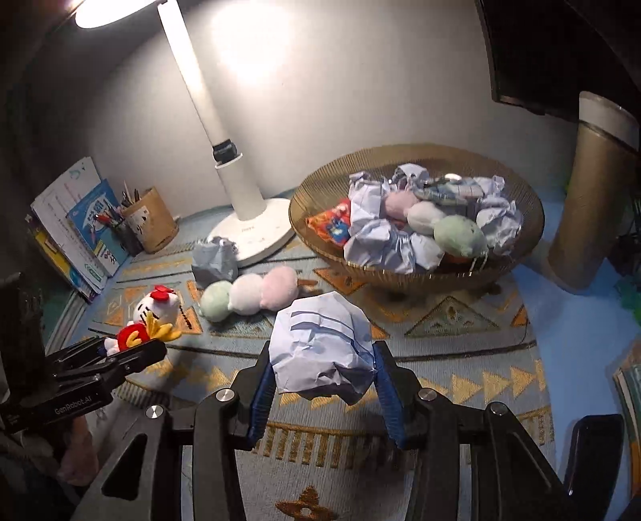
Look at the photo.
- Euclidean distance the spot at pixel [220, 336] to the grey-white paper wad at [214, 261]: 8.7 centimetres
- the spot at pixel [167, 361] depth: 23.7 centimetres
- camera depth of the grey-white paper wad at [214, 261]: 26.8 centimetres
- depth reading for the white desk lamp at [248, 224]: 36.0 centimetres
